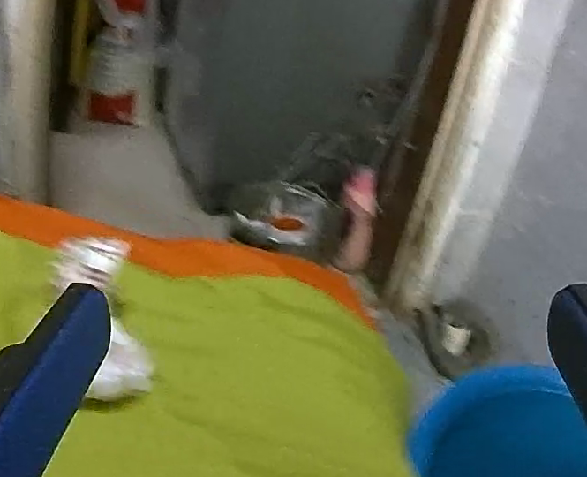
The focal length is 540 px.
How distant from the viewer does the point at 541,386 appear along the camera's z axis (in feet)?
1.32

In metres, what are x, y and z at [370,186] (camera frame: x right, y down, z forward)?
(0.160, -0.107, 1.122)

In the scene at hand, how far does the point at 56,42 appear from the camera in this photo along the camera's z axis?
699mm

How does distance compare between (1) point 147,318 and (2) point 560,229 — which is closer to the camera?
(1) point 147,318

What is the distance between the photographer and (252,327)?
322 mm

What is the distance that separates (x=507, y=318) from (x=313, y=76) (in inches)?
25.18

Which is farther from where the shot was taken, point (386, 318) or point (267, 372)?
point (386, 318)

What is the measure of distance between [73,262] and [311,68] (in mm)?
936

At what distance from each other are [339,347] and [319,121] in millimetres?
922

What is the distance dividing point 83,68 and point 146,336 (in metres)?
1.41

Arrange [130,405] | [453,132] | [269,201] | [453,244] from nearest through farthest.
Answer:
1. [130,405]
2. [453,132]
3. [453,244]
4. [269,201]

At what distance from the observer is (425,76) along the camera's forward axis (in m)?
0.96

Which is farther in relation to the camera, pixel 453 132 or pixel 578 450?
pixel 453 132

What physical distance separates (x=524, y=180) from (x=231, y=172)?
619 millimetres

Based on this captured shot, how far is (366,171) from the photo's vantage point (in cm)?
113.0

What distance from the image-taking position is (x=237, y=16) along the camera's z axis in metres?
0.99

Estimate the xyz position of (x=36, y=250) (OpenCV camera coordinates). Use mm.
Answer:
(-158, 13, 309)

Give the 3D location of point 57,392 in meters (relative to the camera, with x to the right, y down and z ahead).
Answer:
(-0.042, 0.029, 0.090)

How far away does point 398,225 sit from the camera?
1051 mm

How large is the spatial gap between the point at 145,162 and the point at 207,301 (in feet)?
3.77

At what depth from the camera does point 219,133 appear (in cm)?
112.7

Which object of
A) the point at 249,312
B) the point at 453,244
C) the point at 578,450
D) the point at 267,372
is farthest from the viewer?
the point at 453,244

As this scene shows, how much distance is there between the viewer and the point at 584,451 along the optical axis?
40.1cm
